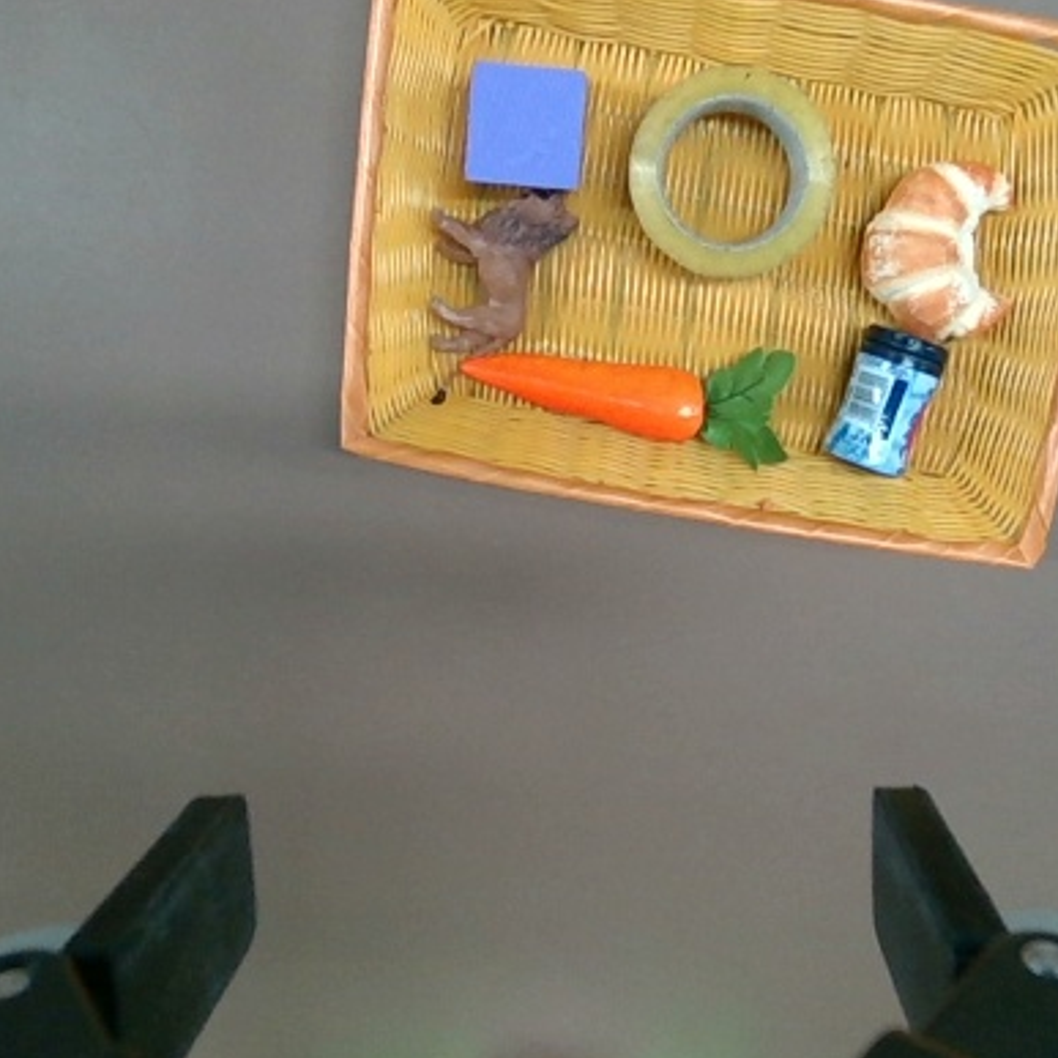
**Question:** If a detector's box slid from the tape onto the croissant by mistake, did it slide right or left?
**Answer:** right

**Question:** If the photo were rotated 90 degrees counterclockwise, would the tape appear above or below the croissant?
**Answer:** below

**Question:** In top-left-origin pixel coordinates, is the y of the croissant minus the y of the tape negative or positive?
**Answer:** positive

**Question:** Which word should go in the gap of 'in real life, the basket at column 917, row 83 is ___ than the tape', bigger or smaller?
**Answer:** bigger

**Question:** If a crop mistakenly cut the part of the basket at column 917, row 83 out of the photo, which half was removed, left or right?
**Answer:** right

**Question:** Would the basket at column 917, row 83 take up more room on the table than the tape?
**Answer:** yes

